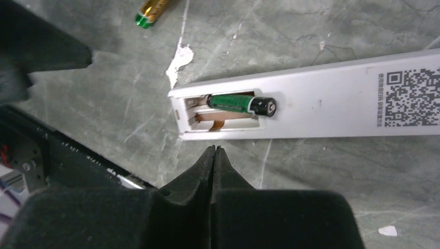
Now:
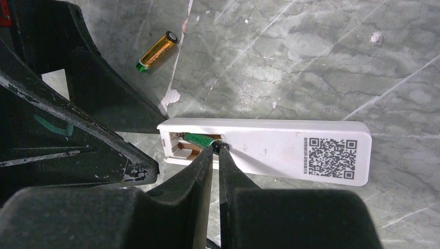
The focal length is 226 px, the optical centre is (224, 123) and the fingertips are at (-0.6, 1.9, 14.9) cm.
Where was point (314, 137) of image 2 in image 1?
[394, 71]
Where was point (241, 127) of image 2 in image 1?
[285, 75]
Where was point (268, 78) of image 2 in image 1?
[313, 9]
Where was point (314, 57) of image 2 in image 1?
out of view
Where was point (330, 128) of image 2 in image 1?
[418, 55]
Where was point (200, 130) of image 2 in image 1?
[226, 88]
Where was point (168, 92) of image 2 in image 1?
[178, 52]
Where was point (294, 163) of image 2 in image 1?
[363, 114]
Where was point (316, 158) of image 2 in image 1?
[396, 102]
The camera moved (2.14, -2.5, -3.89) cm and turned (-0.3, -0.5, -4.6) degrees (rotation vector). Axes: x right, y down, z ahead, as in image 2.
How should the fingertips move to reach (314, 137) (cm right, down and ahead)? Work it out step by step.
Match in image 1: (394, 71)
Lens distortion: small
With the camera's turn undone = (394, 71) rotated by (0.3, 0.5, 4.6) degrees = (401, 83)
Shift in x = 401 − 314 = 87 px
Pixels from centre = 401 − 224 = 177 px
Depth = (focal length × move right − pixels from centre × move ahead) / shift = (226 × 2.14 − 177 × (-3.89)) / 87 = (483.64 − (-688.53)) / 87 = 1172.17 / 87 = 13.5 cm
Right of the camera = (x − centre x) × depth / focal length = (314 − 224) × 13.5 / 226 = 5.4 cm
Down from the camera = (y − centre y) × depth / focal length = (137 − 123) × 13.5 / 226 = 0.8 cm
Offset = (right, down, depth) − fingertips = (5.4, 0.8, 13.5) − (-0.6, 1.9, 14.9) = (6.0, -1.1, -1.4) cm
Is that point where the fingertips would close? no
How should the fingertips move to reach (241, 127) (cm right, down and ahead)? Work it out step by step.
Match in image 1: (285, 75)
Lens distortion: small
With the camera's turn undone = (285, 75) rotated by (0.3, 0.5, 4.6) degrees = (291, 79)
Shift in x = 291 − 241 = 50 px
Pixels from centre = 291 − 224 = 67 px
Depth = (focal length × move right − pixels from centre × move ahead) / shift = (226 × 2.14 − 67 × (-3.89)) / 50 = (483.64 − (-260.63)) / 50 = 744.27 / 50 = 14.9 cm
Right of the camera = (x − centre x) × depth / focal length = (241 − 224) × 14.9 / 226 = 1.1 cm
Down from the camera = (y − centre y) × depth / focal length = (127 − 123) × 14.9 / 226 = 0.3 cm
Offset = (right, down, depth) − fingertips = (1.1, 0.3, 14.9) − (-0.6, 1.9, 14.9) = (1.7, -1.6, 0.0) cm
Is that point where the fingertips would close? maybe
